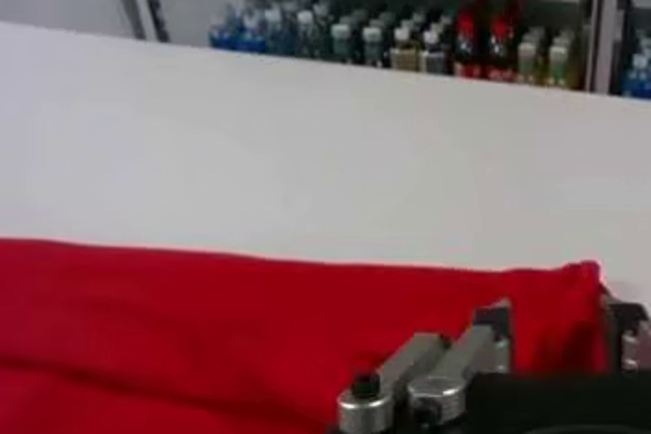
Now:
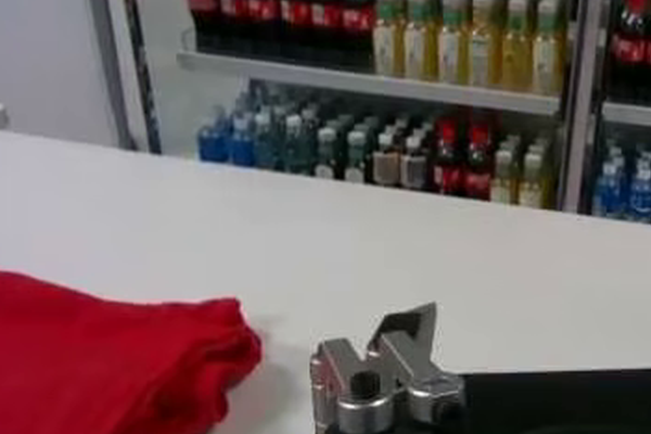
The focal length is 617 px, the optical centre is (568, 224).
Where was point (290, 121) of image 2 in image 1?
[301, 18]
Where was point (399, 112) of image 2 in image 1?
[416, 6]
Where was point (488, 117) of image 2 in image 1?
[509, 8]
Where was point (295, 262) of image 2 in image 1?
[287, 149]
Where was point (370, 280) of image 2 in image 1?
[368, 167]
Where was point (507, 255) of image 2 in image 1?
[521, 138]
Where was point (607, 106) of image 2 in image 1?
out of view
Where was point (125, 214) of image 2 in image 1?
[105, 101]
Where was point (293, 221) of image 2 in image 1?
[287, 107]
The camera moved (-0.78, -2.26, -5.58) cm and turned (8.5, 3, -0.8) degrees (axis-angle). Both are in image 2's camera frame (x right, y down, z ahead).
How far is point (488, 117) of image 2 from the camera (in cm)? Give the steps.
Match in image 1: (509, 8)
Lens distortion: small
Corrected for the turn = (509, 8) rotated by (-8.5, -3, 0.8) degrees = (481, 104)
Shift in y = 104 - 117 = -13 px
Pixels from centre = 104 - 224 = -120 px
Depth = (focal length * move down - pixels from centre * move ahead) / shift = (617 * (-2.26) - (-120) * (-5.58)) / (-13) = (-1394.42 - 669.6) / (-13) = -2064.02 / (-13) = 158.8 cm
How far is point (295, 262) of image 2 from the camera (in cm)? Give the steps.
Match in image 1: (287, 149)
Lens distortion: small
Corrected for the turn = (287, 149) rotated by (-8.5, -3, 0.8) degrees = (250, 236)
Shift in x = 250 - 295 = -45 px
Pixels from centre = 250 - 568 = -318 px
Depth = (focal length * move right - pixels from centre * move ahead) / shift = (617 * (-0.78) - (-318) * (-5.58)) / (-45) = (-481.26 - 1774.44) / (-45) = -2255.7 / (-45) = 50.1 cm
